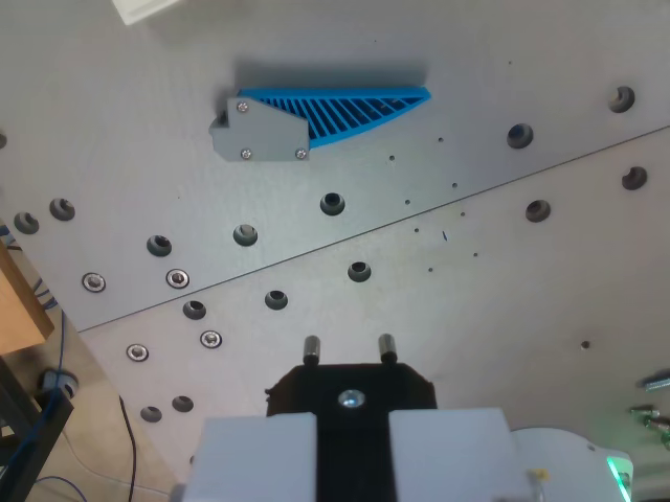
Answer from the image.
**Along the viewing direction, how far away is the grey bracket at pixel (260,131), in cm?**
40.4 cm

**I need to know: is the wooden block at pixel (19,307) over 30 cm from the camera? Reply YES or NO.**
YES

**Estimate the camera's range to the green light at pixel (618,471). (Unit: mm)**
591 mm

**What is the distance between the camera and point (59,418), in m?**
1.581 m

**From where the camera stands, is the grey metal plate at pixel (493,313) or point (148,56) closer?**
point (148,56)

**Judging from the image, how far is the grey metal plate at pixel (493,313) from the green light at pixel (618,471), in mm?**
213 mm

